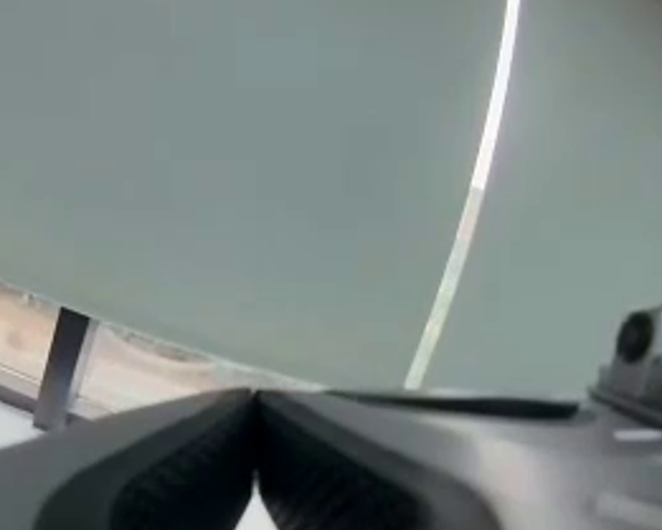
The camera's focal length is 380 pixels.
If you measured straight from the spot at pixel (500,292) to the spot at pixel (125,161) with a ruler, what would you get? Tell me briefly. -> Roughly 101.1cm in a straight line.
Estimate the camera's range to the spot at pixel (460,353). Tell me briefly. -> Roughly 105.4cm.
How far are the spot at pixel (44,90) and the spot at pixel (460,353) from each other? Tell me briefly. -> Close to 121.2cm.
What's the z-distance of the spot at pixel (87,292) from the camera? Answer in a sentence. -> I'd estimate 71.5cm.
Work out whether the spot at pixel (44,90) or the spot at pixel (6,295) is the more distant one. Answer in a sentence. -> The spot at pixel (6,295) is farther.
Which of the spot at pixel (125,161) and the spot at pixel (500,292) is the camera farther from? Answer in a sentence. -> The spot at pixel (500,292) lies farther out.
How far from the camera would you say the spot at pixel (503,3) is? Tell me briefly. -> Roughly 95.7cm.
